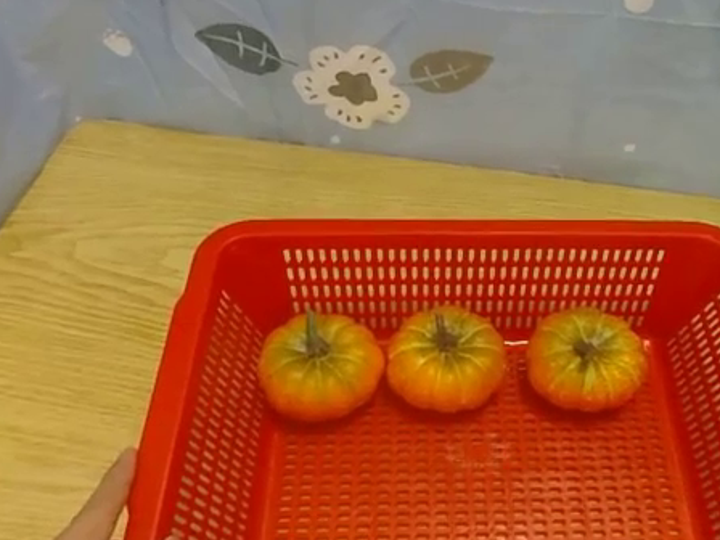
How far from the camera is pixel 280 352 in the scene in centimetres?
48.5

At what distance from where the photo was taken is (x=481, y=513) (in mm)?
454

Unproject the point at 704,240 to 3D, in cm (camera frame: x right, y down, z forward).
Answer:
(21.4, -2.0, 44.2)

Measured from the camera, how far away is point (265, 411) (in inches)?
19.51

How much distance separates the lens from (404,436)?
1.612 feet

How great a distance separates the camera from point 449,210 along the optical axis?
0.63m

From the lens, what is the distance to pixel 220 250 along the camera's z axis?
0.47 meters

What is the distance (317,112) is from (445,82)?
0.390ft

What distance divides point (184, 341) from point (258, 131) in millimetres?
306

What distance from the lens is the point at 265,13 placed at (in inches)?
22.73

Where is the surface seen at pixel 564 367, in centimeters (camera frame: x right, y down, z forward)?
(12.9, 6.9, 46.1)

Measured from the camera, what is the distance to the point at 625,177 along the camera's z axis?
0.62 metres

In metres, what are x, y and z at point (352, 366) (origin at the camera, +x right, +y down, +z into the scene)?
(-0.004, 0.067, 0.476)

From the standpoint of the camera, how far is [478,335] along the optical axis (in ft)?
1.58
